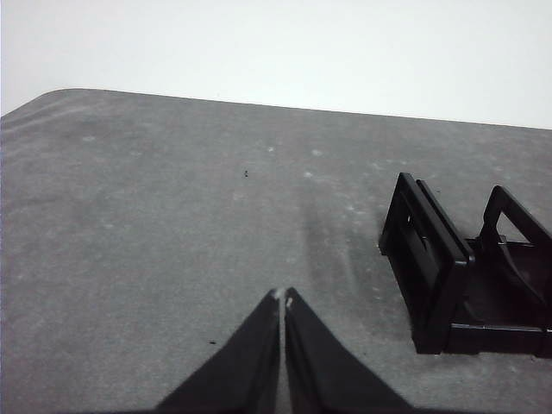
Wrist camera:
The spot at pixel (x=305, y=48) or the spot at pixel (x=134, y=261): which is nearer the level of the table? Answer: The spot at pixel (x=134, y=261).
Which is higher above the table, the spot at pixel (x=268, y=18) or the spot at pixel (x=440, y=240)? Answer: The spot at pixel (x=268, y=18).
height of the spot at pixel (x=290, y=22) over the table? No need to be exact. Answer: ~14 cm.
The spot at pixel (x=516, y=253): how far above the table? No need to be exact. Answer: ~3 cm.
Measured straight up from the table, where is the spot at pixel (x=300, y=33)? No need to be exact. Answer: ~12 cm.
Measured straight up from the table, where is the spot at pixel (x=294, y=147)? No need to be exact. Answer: ~0 cm.
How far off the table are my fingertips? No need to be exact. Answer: ~12 cm.
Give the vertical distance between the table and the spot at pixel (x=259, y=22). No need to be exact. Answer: ~13 cm.
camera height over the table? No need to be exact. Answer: ~21 cm.
